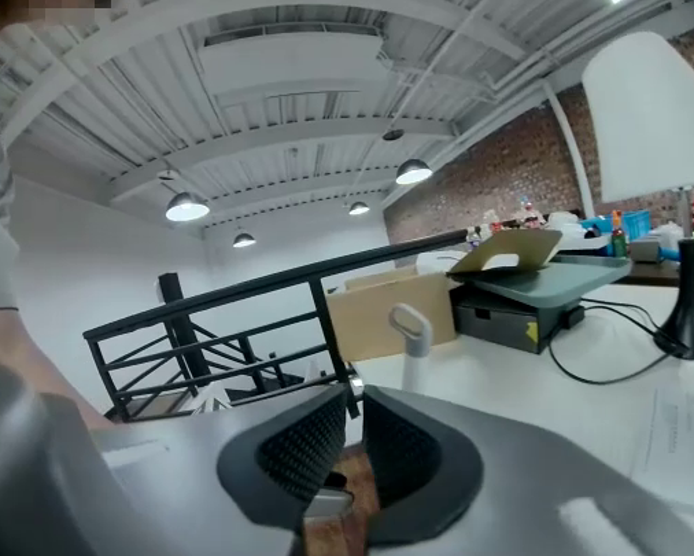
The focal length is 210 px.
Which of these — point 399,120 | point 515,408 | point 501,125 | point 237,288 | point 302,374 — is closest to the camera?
point 515,408

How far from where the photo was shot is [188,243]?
4465 mm

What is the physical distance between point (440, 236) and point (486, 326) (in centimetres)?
92.5

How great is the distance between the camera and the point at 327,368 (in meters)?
5.865

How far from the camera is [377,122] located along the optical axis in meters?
2.688

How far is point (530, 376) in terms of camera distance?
192 millimetres

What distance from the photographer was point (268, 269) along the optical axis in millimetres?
5950

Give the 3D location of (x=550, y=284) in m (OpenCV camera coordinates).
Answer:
(0.302, 0.008, 0.229)

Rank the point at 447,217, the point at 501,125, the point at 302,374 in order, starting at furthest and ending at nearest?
the point at 302,374 > the point at 447,217 > the point at 501,125

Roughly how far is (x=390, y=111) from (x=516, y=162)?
1.991 m

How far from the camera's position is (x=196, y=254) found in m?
4.835

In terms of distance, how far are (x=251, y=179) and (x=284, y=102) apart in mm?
2058

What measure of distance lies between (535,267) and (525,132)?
3189mm

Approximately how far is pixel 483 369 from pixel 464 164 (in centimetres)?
406.7

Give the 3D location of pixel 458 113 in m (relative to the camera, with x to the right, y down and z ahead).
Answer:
(1.853, -2.818, 2.705)

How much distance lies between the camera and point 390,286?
357mm

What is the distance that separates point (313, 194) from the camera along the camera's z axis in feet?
18.622

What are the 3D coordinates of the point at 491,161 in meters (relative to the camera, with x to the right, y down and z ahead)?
(2.237, -1.851, 2.580)

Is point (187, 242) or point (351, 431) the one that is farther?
point (187, 242)

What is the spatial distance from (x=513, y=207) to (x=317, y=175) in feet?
12.791

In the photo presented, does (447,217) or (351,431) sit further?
(447,217)

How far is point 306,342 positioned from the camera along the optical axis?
228.42 inches

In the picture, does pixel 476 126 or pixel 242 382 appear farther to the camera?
pixel 242 382
